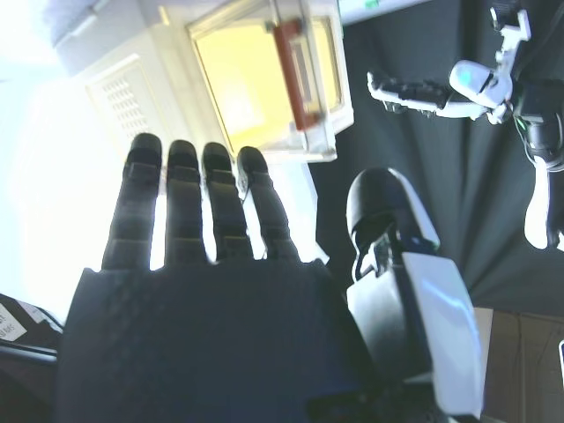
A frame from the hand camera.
far object the spot at (159, 106) vs the spot at (294, 102) - the spot at (159, 106)
Euclidean the spot at (339, 206)–the spot at (159, 106) - 96.0 centimeters
the spot at (389, 57) to the spot at (315, 125) straight line - 72.5 centimeters
camera depth of the spot at (213, 71) - 20.7 centimeters
